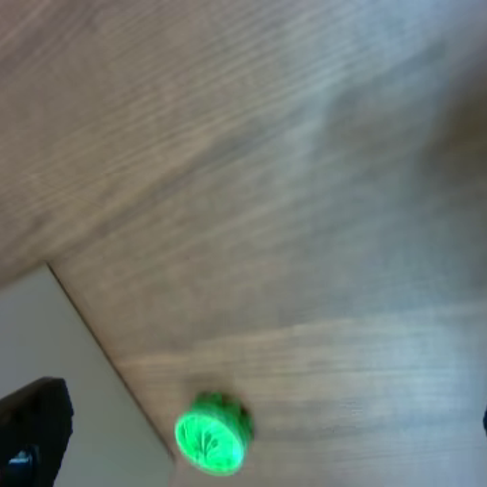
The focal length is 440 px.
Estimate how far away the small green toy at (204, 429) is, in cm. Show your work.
Real span ≈ 4.9 cm
Edges: (178, 418), (245, 447)
Span in pixels = sqrt((245 - 178)^2 + (447 - 418)^2) = 73 px
Depth = focal length * real span / span in pixels = 440 * 4.9 / 73 = 29.5 cm
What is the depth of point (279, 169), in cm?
22.7
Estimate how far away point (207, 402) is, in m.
0.304
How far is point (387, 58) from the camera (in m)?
0.190
